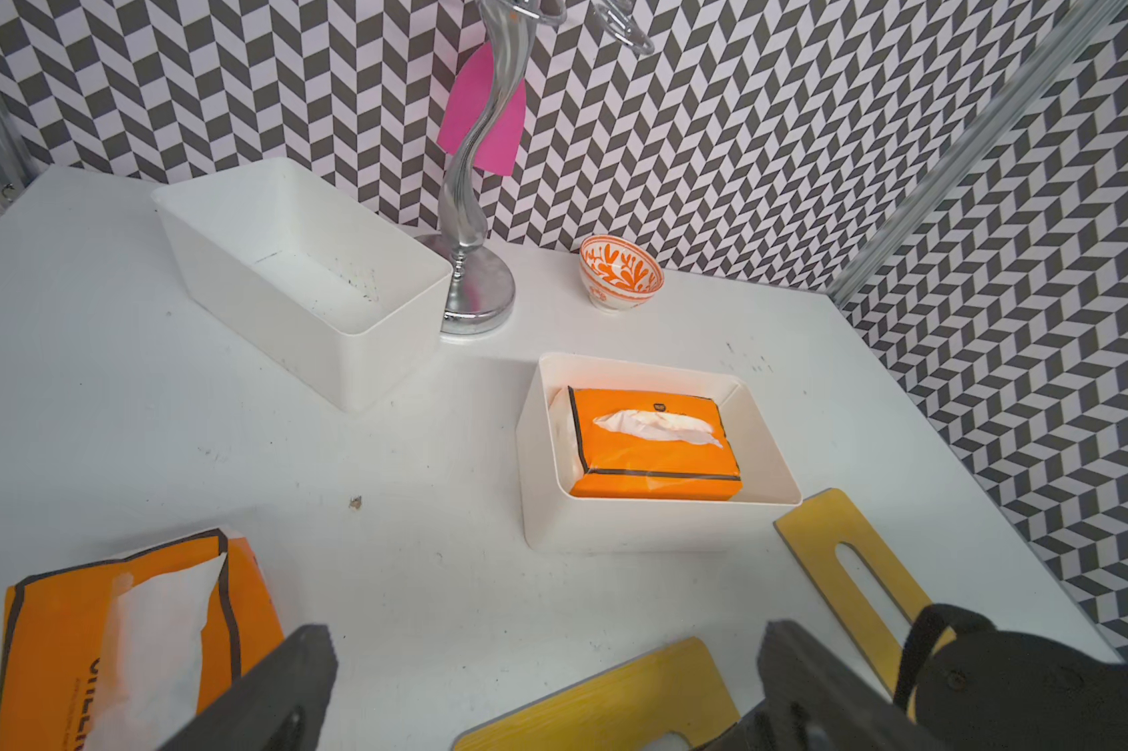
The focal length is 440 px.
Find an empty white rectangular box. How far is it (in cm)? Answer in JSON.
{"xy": [386, 367], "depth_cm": 40.4}
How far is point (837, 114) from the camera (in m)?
0.62
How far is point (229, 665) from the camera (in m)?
0.21
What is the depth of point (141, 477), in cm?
32.3
